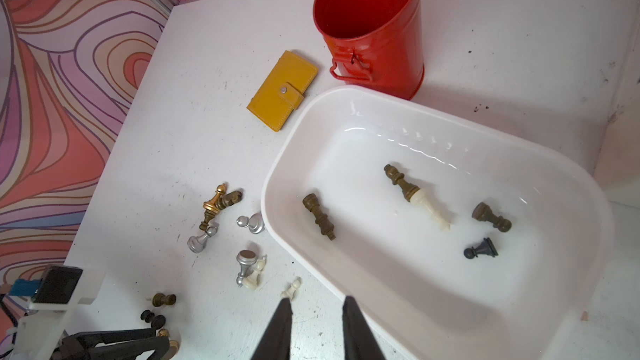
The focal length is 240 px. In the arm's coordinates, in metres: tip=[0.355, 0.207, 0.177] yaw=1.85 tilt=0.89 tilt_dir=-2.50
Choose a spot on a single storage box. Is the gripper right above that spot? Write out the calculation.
Single storage box: pixel (412, 293)
Where the gripper would land: (385, 283)
Gap right in the picture ≈ 0.025 m
Gap up in the picture ≈ -0.007 m
Picture right, in the arm's axes = (cos(yaw), sin(yaw)) = (cos(1.85), sin(1.85)) = (-0.276, 0.961)
Picture up, in the arm's axes = (-sin(yaw), cos(yaw)) = (-0.961, -0.276)
Move = gap right × picture right + gap up × picture up = 0.025 × (-0.276, 0.961) + (-0.007) × (-0.961, -0.276) = (0.000, 0.026) m
Target = tip + move = (0.355, 0.207) + (0.000, 0.026) = (0.355, 0.233) m
Length of the move = √(0.000² + 0.026²) = 0.026 m
Lined up (within 0.02 m)? 0.026 ≥ 0.02, so no
